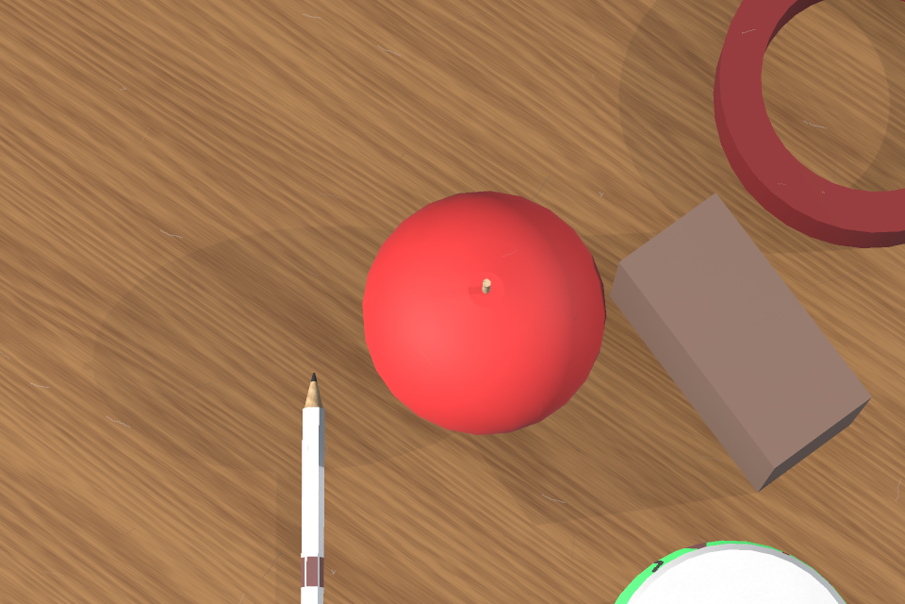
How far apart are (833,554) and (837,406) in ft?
0.222

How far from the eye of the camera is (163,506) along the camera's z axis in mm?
1077

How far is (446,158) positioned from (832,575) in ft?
0.629

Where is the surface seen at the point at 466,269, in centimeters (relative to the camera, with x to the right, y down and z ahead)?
(0.4, -1.0, 102.0)

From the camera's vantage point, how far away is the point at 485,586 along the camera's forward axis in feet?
3.519

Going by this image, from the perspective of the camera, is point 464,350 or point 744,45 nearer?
point 464,350

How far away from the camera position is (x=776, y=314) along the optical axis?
3.402 feet

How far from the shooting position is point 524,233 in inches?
40.45

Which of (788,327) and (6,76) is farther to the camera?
(6,76)

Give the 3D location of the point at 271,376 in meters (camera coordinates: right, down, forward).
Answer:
(-0.061, 0.025, 1.086)

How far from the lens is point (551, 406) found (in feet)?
3.412

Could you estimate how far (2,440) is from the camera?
3.547ft

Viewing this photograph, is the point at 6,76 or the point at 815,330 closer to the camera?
the point at 815,330

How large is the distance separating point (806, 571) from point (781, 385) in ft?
0.372

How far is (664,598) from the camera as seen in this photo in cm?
92.9

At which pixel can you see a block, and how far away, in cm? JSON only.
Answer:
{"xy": [737, 342], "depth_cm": 103.5}

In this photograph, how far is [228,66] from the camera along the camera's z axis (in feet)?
3.635

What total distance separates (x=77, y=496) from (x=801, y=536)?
0.793 ft
